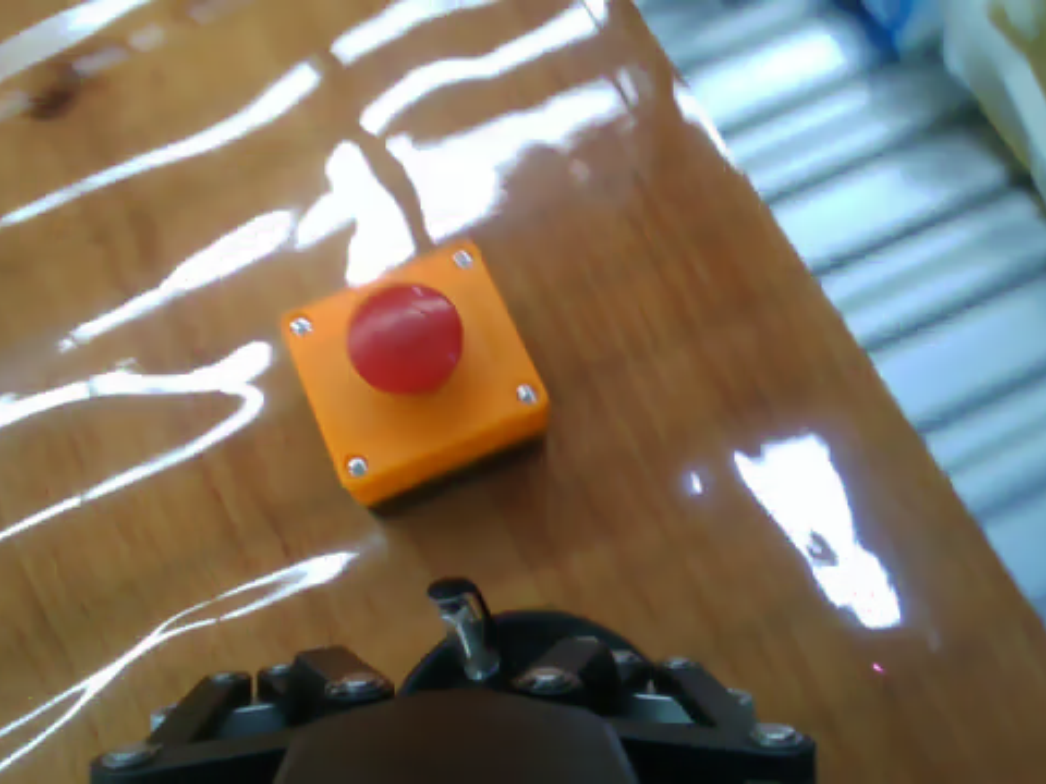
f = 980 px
Query: Does the red button seen at (404, 327) have a width larger than 70 millimetres? Format: JSON
Result: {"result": false}
